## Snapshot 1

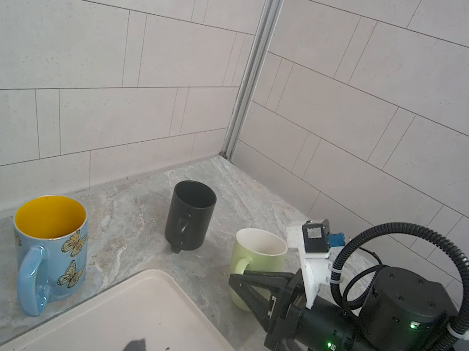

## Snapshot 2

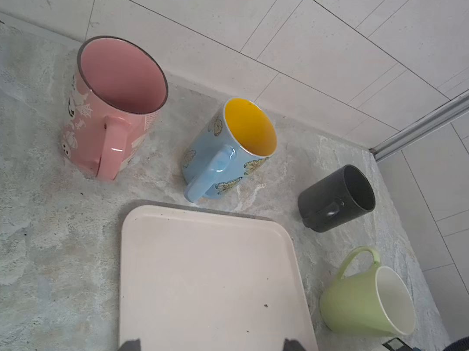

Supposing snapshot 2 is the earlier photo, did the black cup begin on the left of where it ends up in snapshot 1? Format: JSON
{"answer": "no"}

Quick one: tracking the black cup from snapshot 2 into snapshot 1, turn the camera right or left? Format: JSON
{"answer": "left"}

